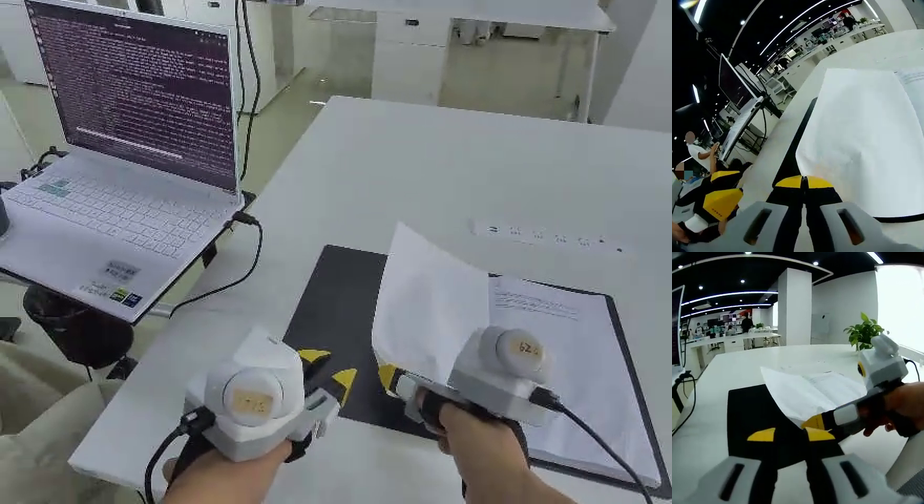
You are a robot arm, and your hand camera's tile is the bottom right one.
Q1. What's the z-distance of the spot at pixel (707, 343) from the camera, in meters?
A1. 1.827 meters

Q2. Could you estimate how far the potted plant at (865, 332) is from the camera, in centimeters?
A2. 80.8 centimeters

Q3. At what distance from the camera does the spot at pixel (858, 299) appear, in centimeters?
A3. 215.1 centimeters

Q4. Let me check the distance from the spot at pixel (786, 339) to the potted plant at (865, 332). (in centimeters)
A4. 230.3 centimeters

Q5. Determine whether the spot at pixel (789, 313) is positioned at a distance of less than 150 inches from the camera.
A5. yes

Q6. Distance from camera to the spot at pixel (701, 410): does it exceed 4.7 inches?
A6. yes

